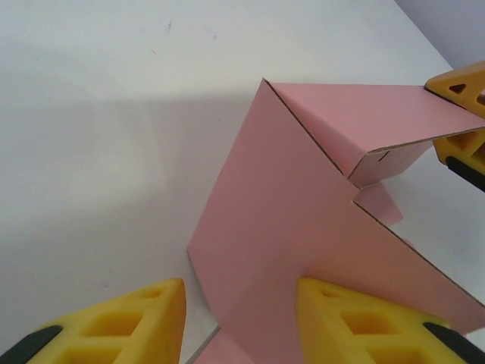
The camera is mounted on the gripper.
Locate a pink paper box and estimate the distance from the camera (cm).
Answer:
(289, 219), 9 centimeters
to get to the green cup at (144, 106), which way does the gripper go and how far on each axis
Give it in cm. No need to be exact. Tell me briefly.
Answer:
There isn't a green cup in this view.
